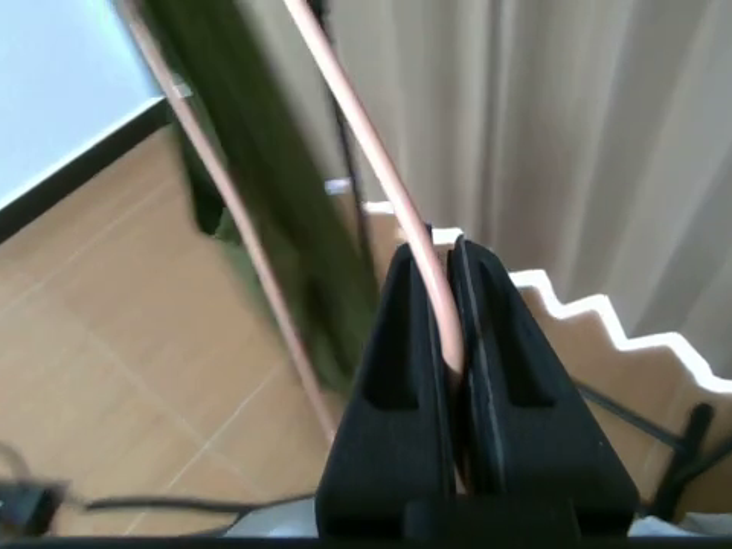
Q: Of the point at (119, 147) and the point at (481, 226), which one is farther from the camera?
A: point at (119, 147)
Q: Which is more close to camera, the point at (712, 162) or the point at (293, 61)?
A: point at (712, 162)
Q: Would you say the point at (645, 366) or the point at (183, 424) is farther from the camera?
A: point at (183, 424)
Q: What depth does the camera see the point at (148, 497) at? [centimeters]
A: 113.4
